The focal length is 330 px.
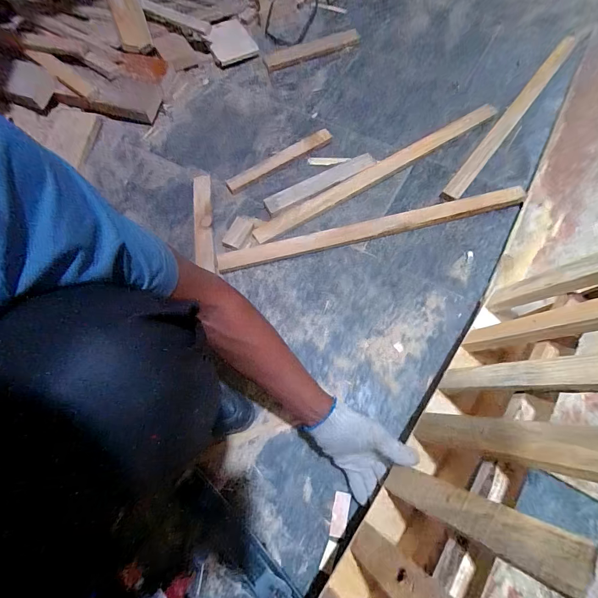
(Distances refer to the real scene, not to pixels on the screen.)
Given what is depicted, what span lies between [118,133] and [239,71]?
38.3cm

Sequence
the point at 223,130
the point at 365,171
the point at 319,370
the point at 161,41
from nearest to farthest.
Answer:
the point at 319,370
the point at 365,171
the point at 223,130
the point at 161,41

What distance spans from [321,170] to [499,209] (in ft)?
1.291

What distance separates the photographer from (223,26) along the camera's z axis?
987 mm

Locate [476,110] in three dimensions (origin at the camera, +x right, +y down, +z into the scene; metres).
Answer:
(0.440, -0.467, 0.806)

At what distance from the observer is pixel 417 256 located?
2.200 feet

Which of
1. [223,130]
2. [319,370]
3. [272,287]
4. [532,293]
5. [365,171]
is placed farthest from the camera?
[223,130]

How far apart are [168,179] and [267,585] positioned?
32.20 inches

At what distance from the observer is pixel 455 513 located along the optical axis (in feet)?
1.063

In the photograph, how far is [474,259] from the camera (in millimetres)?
661

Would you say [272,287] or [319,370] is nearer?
[319,370]

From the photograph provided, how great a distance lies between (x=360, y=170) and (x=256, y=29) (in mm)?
709

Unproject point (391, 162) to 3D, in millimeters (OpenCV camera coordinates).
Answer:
(213, -314, 749)

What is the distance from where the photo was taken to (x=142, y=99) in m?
0.863

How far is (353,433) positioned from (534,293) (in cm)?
33.3

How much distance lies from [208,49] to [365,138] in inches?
22.25

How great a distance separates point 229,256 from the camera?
68.3 centimetres

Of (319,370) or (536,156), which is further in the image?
(536,156)

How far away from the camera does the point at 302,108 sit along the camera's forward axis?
86.2 cm

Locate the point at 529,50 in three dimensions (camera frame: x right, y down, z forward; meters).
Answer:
(0.625, -0.675, 0.885)

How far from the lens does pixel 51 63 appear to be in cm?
85.9

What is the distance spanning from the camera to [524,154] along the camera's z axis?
0.751 metres

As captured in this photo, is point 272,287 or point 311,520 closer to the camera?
point 311,520
